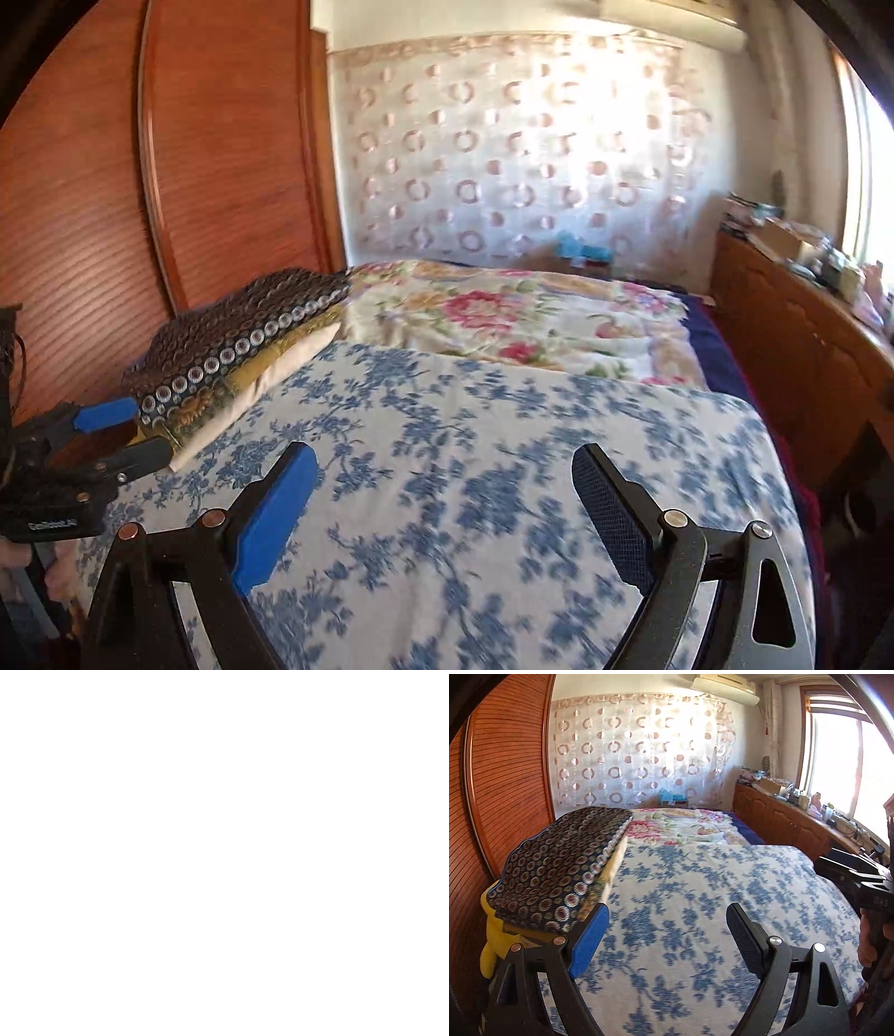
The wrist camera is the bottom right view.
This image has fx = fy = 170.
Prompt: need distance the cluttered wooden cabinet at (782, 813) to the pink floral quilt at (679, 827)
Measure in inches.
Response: Approx. 41.4 in.

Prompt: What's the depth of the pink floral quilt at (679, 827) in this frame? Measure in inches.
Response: Approx. 44.6 in.

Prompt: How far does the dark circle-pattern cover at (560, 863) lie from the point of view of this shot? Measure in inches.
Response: Approx. 7.9 in.

